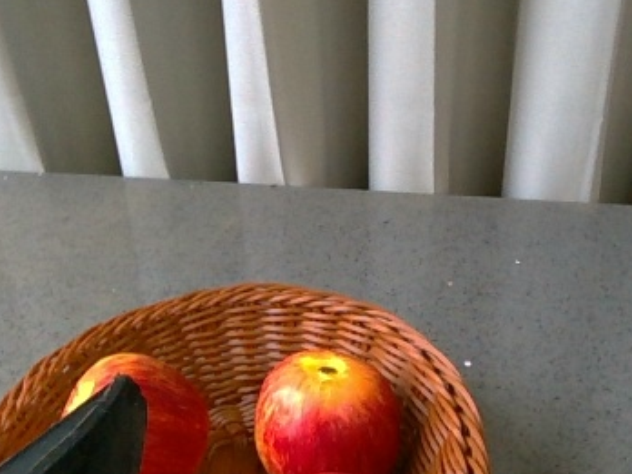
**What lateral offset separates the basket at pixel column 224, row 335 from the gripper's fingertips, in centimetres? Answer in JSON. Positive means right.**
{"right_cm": -9.3}

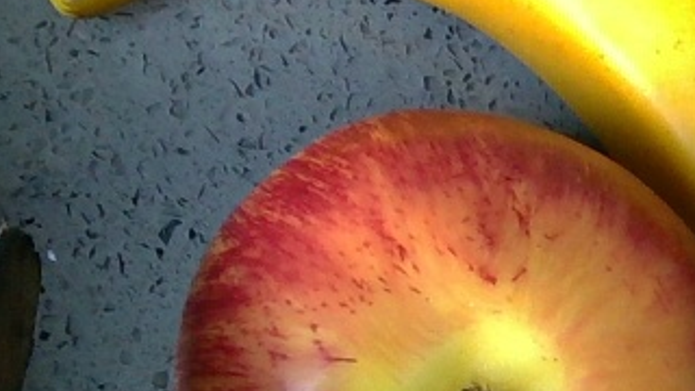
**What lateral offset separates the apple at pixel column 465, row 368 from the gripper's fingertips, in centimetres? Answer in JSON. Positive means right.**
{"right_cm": 0.7}

